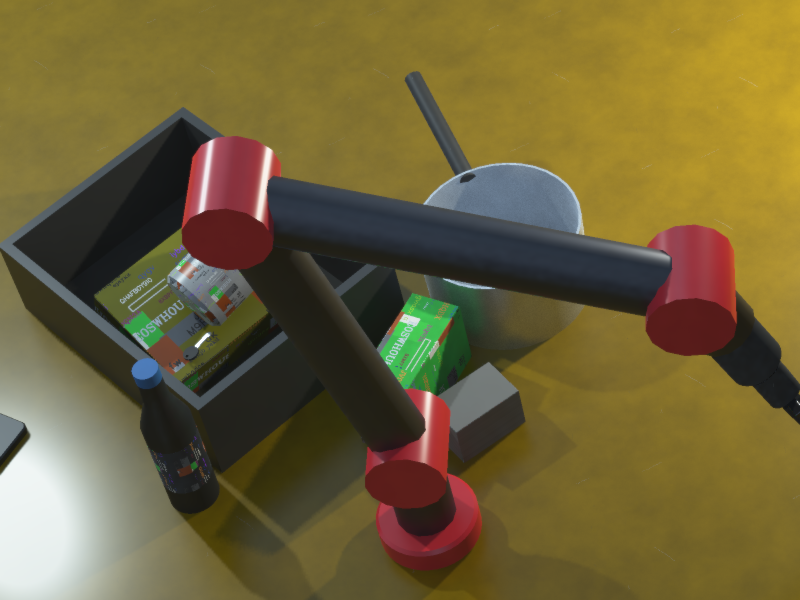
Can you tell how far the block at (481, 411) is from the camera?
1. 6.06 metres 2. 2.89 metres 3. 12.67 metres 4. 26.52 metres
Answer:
2. 2.89 metres
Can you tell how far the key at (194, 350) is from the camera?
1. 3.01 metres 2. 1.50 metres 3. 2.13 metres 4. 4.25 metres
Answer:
1. 3.01 metres
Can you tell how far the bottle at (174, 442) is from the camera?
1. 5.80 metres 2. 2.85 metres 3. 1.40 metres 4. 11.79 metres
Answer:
2. 2.85 metres
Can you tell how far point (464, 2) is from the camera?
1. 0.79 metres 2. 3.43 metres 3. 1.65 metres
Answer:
2. 3.43 metres
